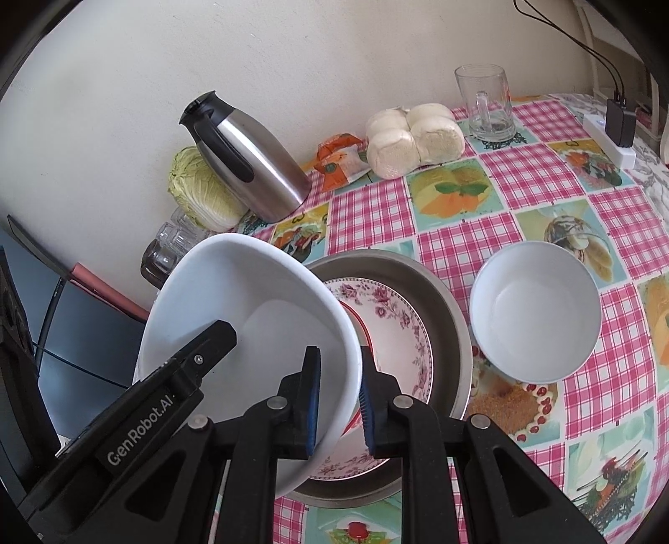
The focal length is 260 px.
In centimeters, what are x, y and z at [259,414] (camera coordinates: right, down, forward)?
(-2.3, 4.0, 7.1)

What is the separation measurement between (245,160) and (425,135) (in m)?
0.258

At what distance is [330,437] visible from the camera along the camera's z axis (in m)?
0.087

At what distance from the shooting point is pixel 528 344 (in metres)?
0.157

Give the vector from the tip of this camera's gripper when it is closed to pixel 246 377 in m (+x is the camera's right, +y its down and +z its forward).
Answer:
(-0.056, 0.020, 0.019)

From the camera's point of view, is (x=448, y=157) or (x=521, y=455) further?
(x=448, y=157)

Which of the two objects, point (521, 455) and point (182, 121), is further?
point (182, 121)

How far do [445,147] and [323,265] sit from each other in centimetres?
24.1

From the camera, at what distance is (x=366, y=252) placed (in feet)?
0.812

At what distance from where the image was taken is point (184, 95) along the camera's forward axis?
15.04 inches

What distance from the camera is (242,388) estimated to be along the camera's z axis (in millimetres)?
145

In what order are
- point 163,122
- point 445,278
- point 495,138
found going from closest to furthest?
1. point 445,278
2. point 495,138
3. point 163,122

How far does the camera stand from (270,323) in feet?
0.508

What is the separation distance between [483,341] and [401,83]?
50.2 centimetres

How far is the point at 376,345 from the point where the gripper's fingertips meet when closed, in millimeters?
105

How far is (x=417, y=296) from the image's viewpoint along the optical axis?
0.199m

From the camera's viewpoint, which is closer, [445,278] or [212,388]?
[212,388]

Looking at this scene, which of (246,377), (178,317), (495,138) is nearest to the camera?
(178,317)

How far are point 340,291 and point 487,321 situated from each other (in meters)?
0.140

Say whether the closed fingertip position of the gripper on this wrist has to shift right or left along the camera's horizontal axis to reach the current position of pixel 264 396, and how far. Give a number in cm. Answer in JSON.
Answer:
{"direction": "left", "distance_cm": 4.3}

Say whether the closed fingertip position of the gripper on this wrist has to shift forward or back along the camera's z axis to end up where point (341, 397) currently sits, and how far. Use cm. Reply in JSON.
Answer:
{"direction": "back", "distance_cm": 3.8}

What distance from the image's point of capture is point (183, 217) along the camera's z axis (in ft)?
1.857

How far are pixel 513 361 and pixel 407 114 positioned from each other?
1.211ft

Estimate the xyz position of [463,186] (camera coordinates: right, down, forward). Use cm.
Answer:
(16.9, -13.2, 28.5)

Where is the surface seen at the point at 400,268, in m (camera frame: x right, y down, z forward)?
(0.059, -0.016, 0.219)

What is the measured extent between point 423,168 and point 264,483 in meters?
0.401

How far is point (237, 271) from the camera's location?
12.9 cm
